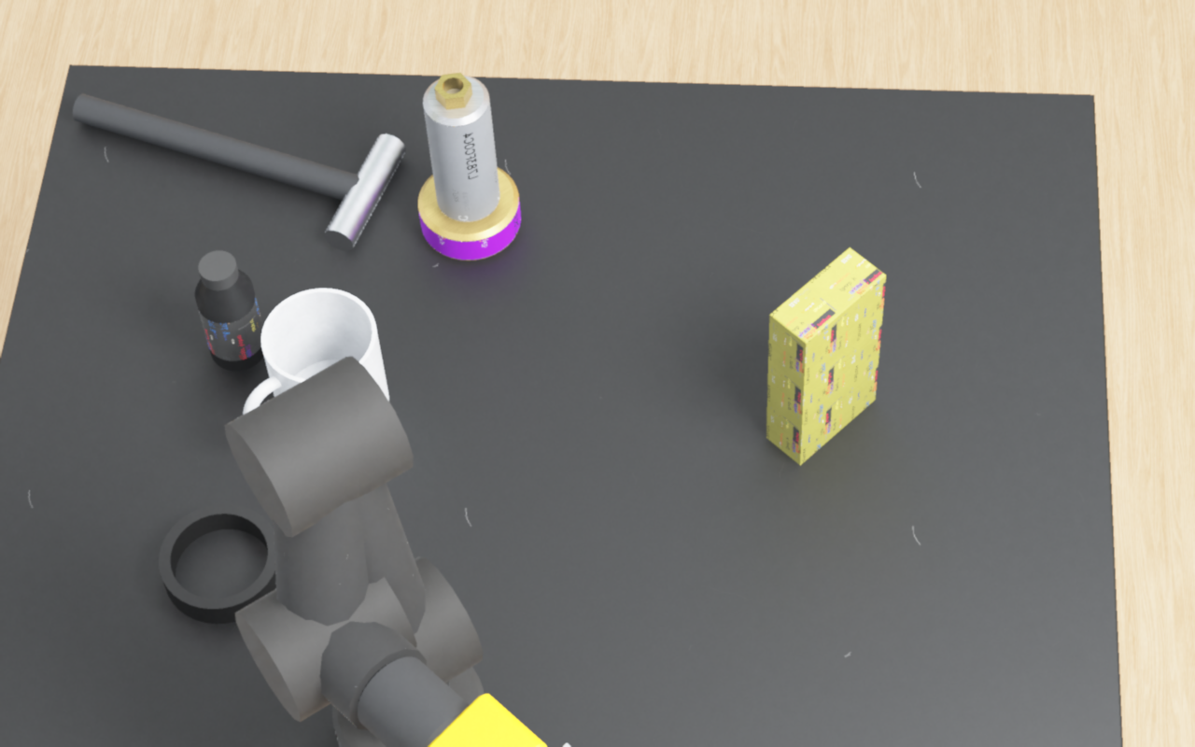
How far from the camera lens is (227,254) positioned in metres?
2.114

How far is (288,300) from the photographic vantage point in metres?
2.105

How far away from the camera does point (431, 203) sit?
2235 millimetres

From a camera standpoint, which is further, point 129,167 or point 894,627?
point 129,167

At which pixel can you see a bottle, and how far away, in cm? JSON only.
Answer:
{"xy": [229, 312], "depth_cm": 212.3}

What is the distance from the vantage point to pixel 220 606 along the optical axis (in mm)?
2038

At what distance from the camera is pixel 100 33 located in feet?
11.572

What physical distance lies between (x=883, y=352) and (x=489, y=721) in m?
0.591

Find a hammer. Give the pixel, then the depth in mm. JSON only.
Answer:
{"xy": [261, 162], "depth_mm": 2282}

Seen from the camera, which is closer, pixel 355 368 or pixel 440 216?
pixel 355 368

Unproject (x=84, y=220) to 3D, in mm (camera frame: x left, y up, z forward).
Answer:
(440, 131, 2283)

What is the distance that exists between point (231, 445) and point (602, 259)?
21.32 inches

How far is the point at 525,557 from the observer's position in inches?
81.88

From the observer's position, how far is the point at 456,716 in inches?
68.72

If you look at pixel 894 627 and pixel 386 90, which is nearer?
pixel 894 627

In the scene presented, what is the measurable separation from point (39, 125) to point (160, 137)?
3.911 ft

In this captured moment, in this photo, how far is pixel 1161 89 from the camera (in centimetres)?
340.6

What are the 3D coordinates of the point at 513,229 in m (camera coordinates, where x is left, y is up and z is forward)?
(0.071, 0.121, 2.238)

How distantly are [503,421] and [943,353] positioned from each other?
36.3 cm
